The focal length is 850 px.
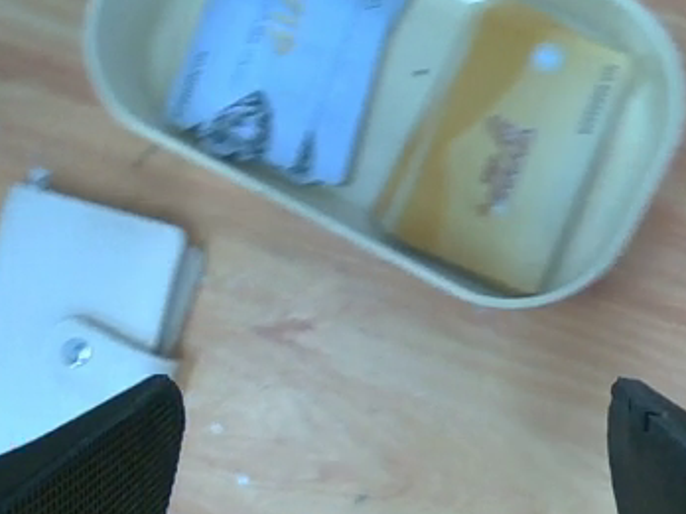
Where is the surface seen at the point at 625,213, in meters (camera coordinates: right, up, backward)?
(0.089, 0.014, -0.259)

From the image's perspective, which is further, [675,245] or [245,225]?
[245,225]

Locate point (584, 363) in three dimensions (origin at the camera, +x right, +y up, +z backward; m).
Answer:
(0.083, -0.037, -0.284)

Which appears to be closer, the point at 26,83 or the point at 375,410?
the point at 375,410

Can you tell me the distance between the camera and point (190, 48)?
315 mm

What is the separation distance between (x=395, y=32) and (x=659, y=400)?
20.4 cm

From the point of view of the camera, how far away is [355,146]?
0.985ft

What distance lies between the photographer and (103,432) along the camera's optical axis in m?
0.12

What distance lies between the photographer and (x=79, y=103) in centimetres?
33.9

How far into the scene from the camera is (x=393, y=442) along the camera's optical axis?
29.9cm

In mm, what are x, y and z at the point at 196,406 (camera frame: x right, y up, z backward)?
(-53, -56, -318)

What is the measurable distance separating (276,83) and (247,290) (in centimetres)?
7.5

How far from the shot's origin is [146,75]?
31.9 centimetres

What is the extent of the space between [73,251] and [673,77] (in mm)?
216

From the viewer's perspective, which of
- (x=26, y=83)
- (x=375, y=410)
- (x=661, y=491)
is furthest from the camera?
(x=26, y=83)

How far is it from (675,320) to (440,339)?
8.1 cm

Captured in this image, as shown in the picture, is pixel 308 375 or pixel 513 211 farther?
pixel 308 375

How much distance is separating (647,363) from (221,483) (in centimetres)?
15.9

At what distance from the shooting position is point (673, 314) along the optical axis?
278mm

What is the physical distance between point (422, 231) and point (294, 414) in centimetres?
8.2

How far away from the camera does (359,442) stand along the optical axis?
0.991ft

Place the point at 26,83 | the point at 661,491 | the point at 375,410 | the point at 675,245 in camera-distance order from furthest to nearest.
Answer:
the point at 26,83 → the point at 375,410 → the point at 675,245 → the point at 661,491

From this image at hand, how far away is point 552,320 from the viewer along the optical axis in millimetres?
288
